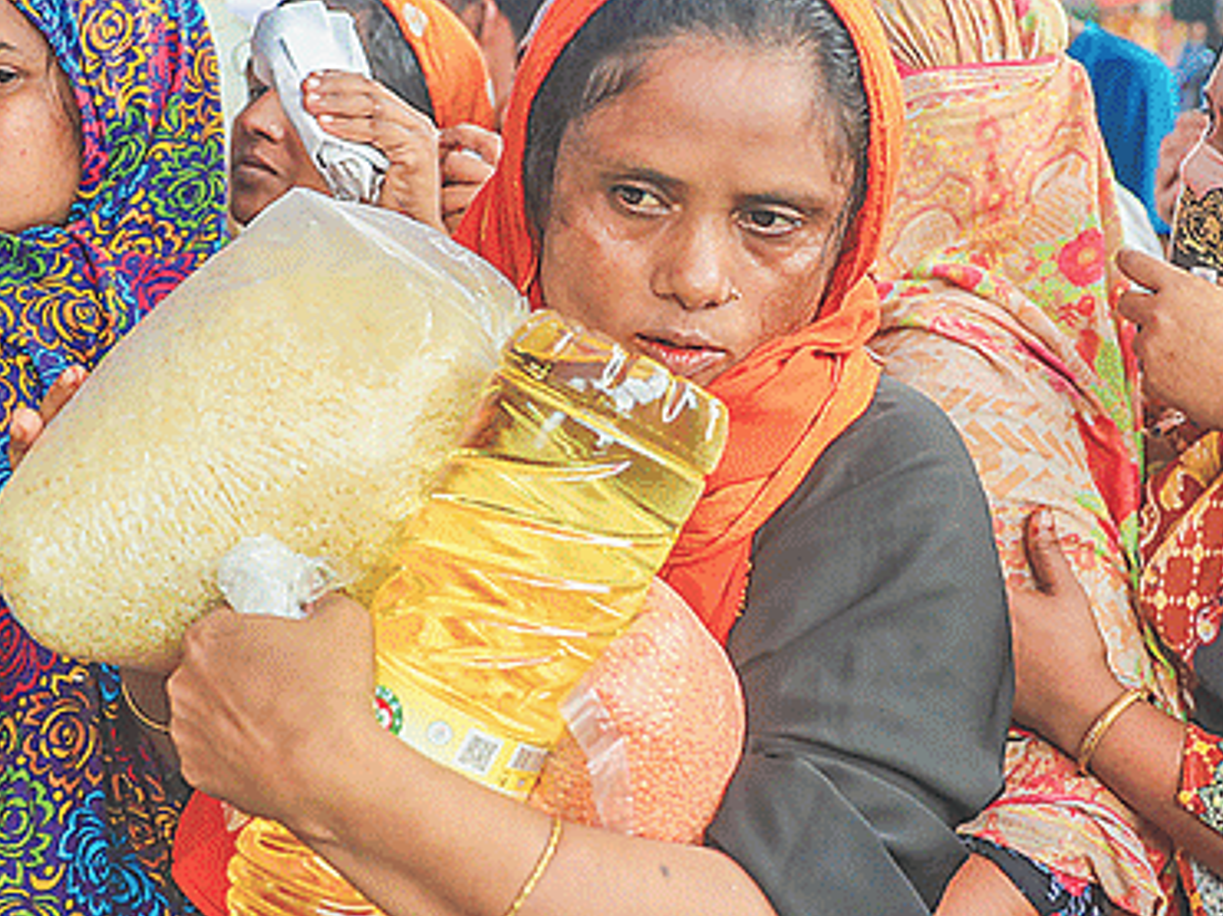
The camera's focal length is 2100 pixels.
**depth of the woman in orange headscarf at (x=367, y=107)
Reply in plain English.**
It's 1.85 meters away.

